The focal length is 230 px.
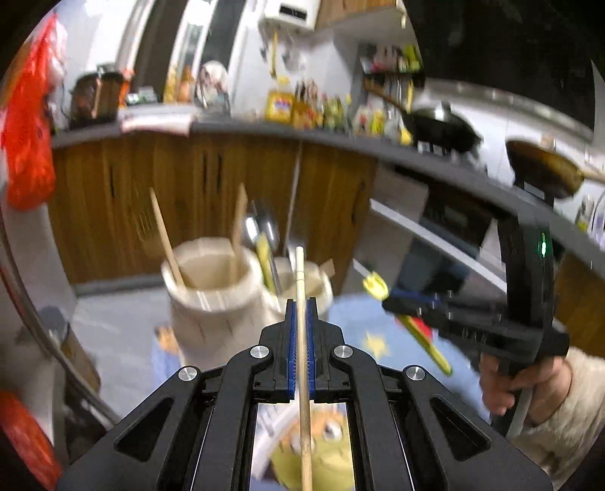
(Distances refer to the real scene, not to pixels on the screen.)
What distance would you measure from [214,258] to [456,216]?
537mm

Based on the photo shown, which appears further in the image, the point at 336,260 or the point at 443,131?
the point at 336,260

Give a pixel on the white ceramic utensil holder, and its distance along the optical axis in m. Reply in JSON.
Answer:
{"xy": [211, 301], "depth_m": 0.154}

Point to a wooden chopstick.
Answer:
[301,340]

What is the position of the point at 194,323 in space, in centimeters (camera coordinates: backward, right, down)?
(-16.0, -8.4, 5.7)

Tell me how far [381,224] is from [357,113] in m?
0.939

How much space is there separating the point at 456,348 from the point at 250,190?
96.9 cm

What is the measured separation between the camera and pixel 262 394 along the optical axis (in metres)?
0.065

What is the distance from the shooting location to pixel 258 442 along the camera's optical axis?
0.588 ft

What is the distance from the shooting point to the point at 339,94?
4.106 feet

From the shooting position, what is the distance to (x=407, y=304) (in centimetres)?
18.6

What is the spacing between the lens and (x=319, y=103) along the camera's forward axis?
1.164 m

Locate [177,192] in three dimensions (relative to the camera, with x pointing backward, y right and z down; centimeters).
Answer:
(-84.5, -51.9, -23.6)

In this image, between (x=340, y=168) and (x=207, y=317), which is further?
(x=340, y=168)

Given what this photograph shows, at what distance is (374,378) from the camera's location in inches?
2.46

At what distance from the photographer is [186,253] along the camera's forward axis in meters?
0.200

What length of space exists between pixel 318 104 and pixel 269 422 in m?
1.422

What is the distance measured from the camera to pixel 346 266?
85.8 centimetres

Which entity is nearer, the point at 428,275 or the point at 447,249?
the point at 447,249
